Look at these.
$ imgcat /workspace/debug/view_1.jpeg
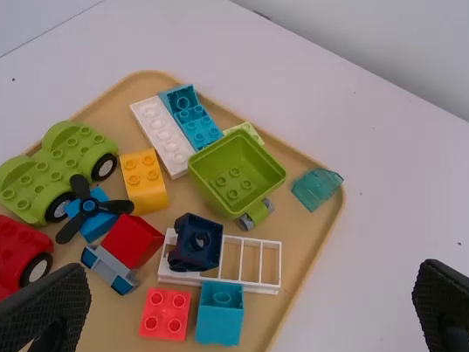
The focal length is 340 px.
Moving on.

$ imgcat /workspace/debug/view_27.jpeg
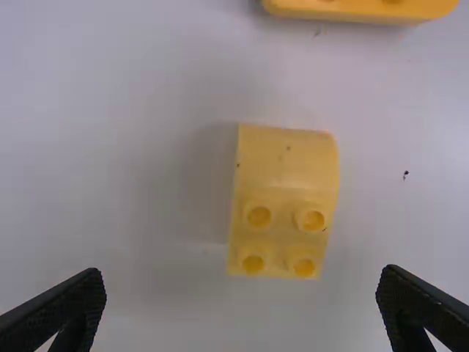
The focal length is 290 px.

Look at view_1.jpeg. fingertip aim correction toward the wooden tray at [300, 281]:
Right 4.2 cm, down 14.9 cm
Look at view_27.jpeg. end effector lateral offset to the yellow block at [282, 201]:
Right 1.2 cm
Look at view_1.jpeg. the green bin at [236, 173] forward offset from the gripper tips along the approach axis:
20.5 cm
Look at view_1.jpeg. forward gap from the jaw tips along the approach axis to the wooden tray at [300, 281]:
14.2 cm
